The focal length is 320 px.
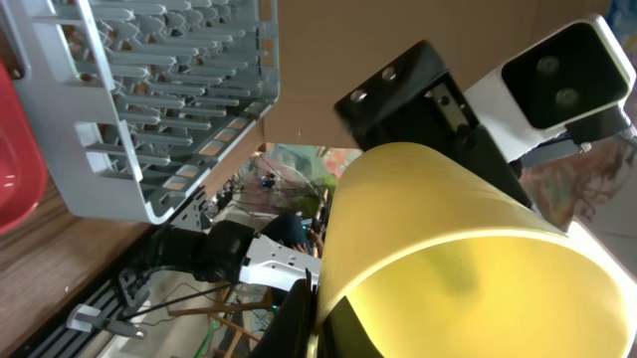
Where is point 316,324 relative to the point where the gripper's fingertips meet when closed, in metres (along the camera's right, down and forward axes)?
(0.000, 0.000, -0.020)

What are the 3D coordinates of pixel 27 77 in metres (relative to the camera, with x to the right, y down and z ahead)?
(-0.248, -0.087, 0.272)

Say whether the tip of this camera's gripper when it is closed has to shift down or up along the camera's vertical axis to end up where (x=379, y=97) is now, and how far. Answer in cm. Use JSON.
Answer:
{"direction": "up", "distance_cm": 7.9}

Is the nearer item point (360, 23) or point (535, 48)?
point (535, 48)

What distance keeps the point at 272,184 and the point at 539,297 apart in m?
2.542

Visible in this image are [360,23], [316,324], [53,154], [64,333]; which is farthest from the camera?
[360,23]

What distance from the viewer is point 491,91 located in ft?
0.610

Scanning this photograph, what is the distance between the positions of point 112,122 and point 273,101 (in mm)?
415

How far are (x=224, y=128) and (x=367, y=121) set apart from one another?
0.399 metres

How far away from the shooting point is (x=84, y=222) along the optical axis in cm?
37.8

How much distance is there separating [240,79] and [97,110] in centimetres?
37.1

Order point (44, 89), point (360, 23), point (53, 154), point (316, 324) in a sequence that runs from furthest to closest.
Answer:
point (360, 23) → point (53, 154) → point (44, 89) → point (316, 324)

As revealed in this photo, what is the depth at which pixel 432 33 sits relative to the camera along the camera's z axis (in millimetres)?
781

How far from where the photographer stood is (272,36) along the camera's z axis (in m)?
0.650

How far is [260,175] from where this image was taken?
101.94 inches

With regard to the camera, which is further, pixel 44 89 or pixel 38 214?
pixel 38 214

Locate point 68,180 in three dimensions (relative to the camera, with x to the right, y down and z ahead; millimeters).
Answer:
(-262, 1, 333)

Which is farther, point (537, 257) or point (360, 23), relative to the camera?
point (360, 23)

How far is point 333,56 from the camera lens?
2.792 ft

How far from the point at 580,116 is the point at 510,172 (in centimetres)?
4.1

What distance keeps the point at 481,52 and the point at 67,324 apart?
928 mm

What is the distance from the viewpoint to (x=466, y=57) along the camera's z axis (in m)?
0.792

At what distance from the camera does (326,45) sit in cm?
84.2

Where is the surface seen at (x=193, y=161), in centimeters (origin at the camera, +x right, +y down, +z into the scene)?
(-17.8, -2.6, 45.5)

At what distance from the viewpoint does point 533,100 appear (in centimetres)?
17.2

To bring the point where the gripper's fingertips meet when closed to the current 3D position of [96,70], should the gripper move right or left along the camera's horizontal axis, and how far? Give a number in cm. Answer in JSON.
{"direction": "left", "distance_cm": 18.3}

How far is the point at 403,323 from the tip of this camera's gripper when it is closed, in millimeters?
41
